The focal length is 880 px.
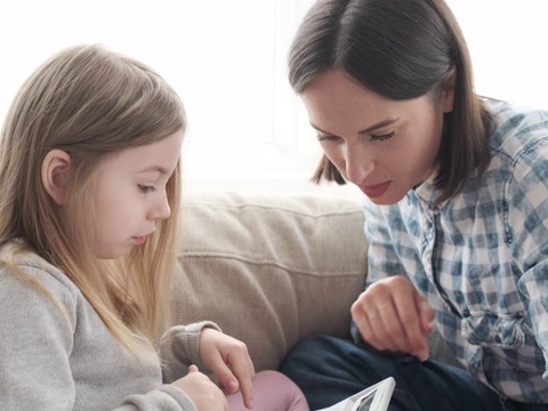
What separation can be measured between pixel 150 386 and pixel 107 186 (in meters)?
0.25

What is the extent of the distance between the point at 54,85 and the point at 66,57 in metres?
0.05

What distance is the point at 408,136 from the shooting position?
114cm

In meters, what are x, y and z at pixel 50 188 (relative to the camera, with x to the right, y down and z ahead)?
(-0.26, -0.02, 1.00)

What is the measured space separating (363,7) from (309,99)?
0.13 m

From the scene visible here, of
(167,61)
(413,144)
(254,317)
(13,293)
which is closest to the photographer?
(13,293)

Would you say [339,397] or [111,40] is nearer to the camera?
[339,397]

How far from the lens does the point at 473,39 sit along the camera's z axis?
71.7 inches

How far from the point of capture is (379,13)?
1099 mm

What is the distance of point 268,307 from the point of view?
4.49ft

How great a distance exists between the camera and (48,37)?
151 cm

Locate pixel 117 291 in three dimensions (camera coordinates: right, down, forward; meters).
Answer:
(-0.20, 0.11, 1.14)

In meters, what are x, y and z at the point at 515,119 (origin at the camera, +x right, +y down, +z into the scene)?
(0.33, -0.12, 1.20)

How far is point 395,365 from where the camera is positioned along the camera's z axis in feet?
4.44

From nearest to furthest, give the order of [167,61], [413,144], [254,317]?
[413,144]
[254,317]
[167,61]

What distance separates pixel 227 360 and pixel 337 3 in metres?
0.49

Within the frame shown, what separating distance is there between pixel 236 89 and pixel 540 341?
874 millimetres

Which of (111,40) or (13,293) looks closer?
(13,293)

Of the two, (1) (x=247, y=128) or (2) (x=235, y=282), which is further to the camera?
(1) (x=247, y=128)

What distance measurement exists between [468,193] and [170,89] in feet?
1.47

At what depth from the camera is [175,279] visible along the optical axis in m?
1.31

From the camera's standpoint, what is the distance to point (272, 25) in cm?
175

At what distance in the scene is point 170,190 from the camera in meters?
1.16
